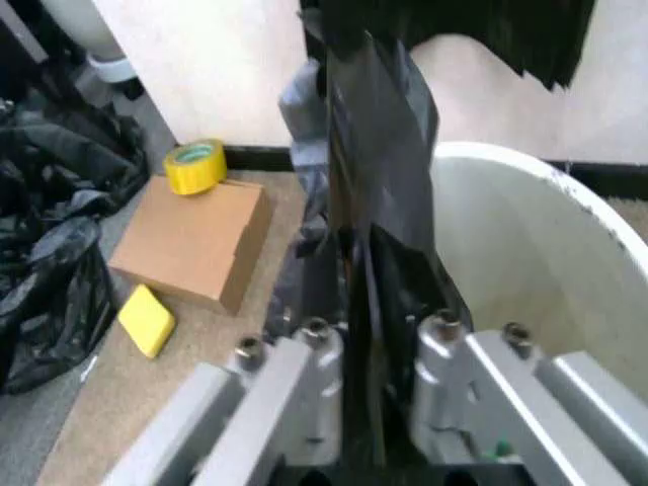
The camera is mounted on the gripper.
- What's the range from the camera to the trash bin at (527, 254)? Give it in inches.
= 11.0
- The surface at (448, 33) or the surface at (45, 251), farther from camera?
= surface at (45, 251)
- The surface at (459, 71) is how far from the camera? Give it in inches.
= 17.1
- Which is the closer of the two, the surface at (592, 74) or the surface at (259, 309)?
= surface at (592, 74)
